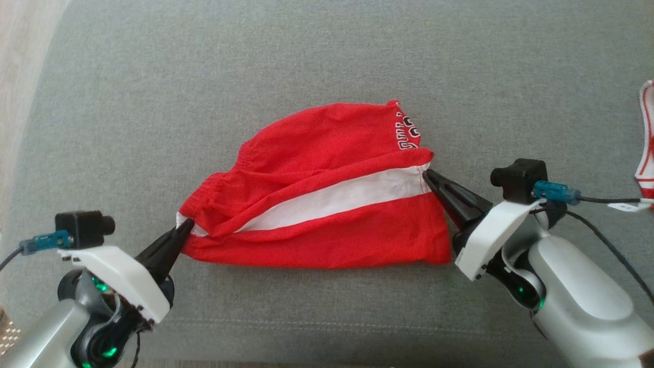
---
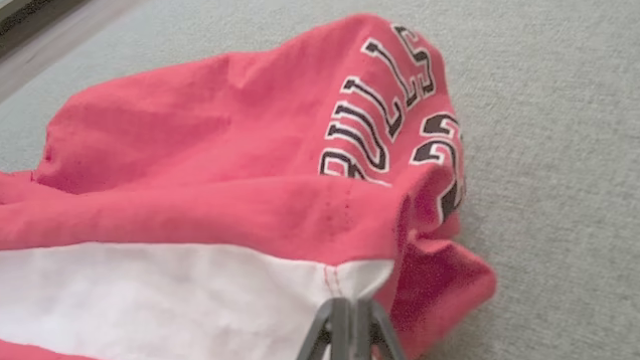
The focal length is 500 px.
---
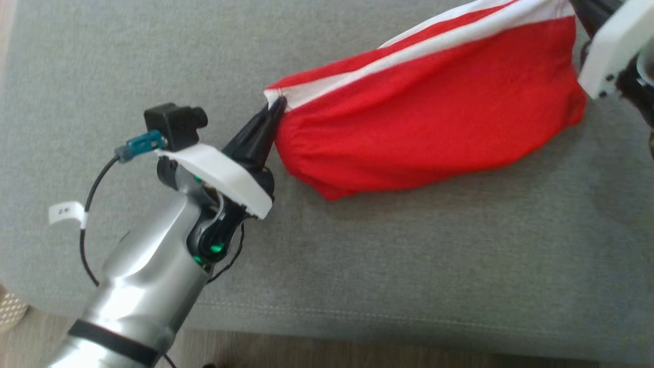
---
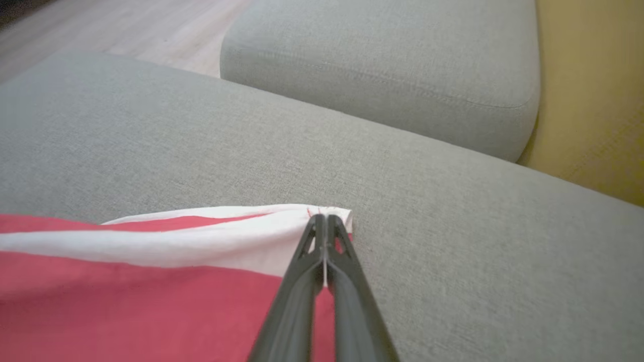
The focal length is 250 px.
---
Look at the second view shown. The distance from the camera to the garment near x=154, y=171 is 0.234 m.
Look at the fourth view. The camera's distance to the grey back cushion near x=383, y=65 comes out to 0.343 m.
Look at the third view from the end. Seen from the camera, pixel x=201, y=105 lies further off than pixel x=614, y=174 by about 0.079 m.
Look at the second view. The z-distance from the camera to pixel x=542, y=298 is 0.134 m.
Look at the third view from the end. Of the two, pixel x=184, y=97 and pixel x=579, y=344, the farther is pixel x=184, y=97.
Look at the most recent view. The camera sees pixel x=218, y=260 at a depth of 0.170 m.
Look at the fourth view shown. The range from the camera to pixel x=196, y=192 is 0.203 m.
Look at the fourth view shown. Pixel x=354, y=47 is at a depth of 0.363 m.
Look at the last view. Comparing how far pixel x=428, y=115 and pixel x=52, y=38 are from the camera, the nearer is pixel x=428, y=115.
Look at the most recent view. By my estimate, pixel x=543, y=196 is 0.213 m from the camera.
